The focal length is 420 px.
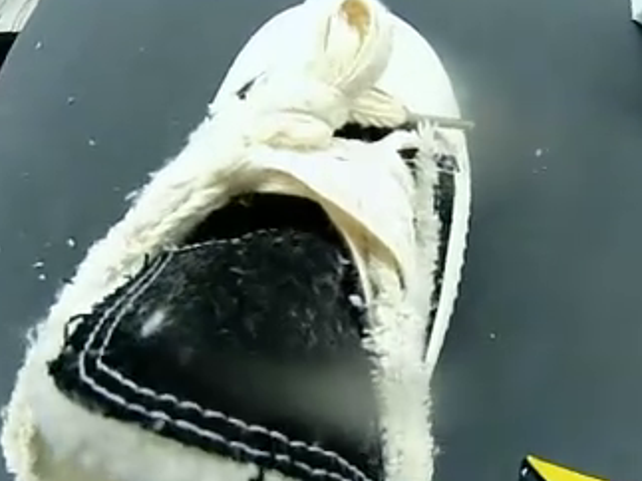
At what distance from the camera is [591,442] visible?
14.5 cm

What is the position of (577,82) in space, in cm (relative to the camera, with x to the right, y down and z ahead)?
(12.0, -8.5, 16.9)

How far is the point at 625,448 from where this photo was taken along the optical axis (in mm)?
143

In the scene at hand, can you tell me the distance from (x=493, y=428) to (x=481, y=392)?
1.7 cm

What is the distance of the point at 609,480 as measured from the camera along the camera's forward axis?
0.462ft

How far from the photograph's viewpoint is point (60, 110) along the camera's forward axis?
186 mm

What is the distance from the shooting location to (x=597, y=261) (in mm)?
157

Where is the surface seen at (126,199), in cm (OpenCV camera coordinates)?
(-8.8, -2.1, 17.4)

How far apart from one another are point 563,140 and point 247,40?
15.2 centimetres

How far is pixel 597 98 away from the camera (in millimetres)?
168

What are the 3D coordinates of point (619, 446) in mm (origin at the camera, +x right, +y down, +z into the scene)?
(140, 93, 143)

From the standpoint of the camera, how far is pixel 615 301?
154 mm

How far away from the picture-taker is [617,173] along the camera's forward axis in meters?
0.162

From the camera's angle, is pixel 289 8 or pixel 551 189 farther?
pixel 289 8

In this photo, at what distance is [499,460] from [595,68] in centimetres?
19.9

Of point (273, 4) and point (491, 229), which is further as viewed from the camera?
point (273, 4)

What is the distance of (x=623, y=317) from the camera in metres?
0.152

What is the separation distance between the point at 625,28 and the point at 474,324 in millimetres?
197

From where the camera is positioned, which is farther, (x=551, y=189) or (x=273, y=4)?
(x=273, y=4)

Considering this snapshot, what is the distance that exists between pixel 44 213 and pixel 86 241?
0.113 ft

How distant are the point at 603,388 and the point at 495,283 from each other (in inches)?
2.89
